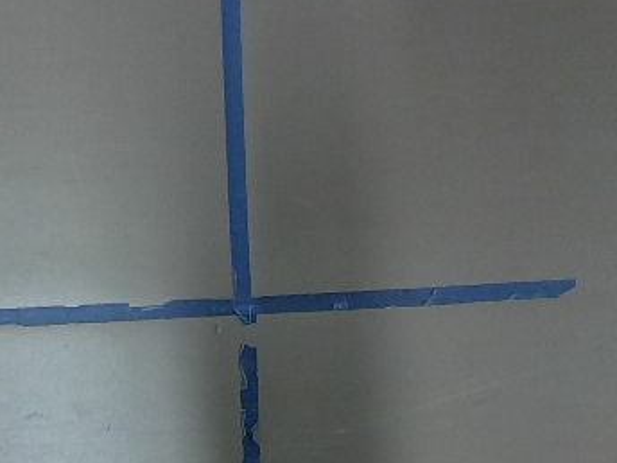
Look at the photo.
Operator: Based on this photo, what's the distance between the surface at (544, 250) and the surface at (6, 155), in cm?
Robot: 30 cm
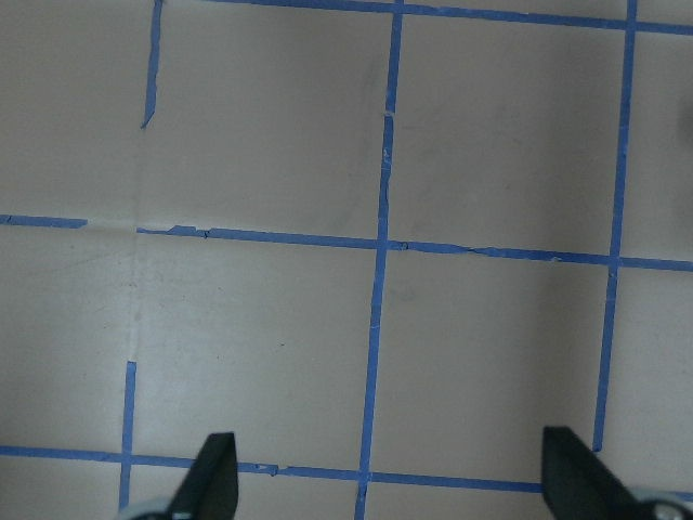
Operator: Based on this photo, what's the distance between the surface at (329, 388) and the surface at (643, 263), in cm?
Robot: 35 cm
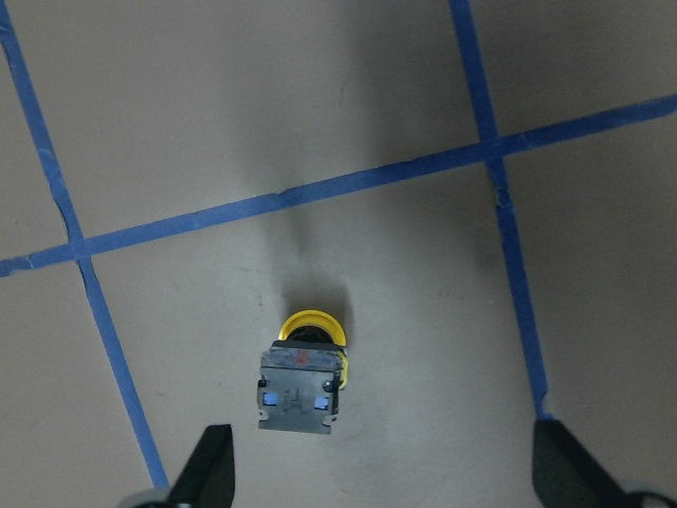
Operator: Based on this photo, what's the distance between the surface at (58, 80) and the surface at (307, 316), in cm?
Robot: 16 cm
